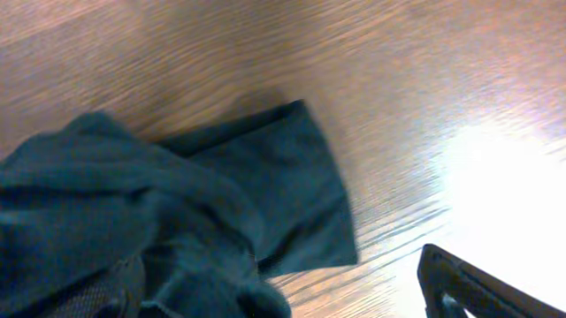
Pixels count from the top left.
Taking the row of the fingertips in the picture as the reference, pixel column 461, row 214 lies above it.
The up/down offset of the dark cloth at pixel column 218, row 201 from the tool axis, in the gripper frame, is 34 millimetres down.
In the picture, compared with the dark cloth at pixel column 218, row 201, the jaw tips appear lower.
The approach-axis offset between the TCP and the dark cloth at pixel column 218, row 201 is 83 millimetres.
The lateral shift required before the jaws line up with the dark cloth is 41 millimetres to the left.
